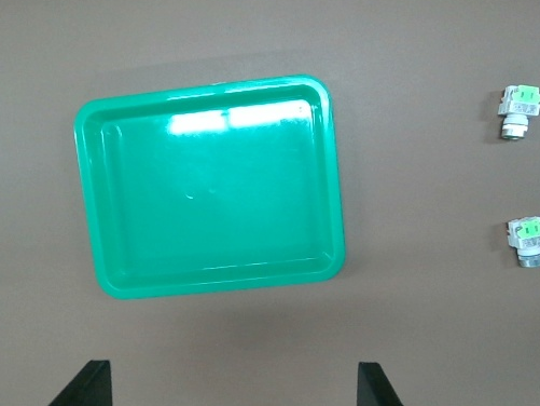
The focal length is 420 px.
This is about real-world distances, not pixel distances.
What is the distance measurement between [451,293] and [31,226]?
23.24 inches

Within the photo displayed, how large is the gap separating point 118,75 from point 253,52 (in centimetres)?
18.4

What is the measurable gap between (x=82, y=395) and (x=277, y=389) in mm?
514

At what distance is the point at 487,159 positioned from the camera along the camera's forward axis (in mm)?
555

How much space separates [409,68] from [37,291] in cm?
59.6

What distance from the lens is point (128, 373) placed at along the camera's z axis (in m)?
0.59

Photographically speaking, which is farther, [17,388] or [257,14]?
[17,388]

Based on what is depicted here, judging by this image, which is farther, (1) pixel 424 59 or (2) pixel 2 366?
(2) pixel 2 366

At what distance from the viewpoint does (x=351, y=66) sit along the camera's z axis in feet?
1.80

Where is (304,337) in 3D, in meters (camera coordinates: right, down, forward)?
(0.048, 0.188, 0.581)

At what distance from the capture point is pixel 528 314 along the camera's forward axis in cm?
57.1

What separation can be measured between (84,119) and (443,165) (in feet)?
1.55

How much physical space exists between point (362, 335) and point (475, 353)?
15.9cm

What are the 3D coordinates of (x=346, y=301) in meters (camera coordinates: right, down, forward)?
(0.105, 0.136, 0.575)

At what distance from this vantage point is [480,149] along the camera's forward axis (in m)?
0.55

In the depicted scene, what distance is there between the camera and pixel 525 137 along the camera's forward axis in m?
0.55

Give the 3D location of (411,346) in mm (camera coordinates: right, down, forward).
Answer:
(196, 199, 578)

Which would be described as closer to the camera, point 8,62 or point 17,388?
point 8,62

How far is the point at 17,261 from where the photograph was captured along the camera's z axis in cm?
58.3

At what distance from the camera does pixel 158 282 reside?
0.56m

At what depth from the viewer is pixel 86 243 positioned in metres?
0.58
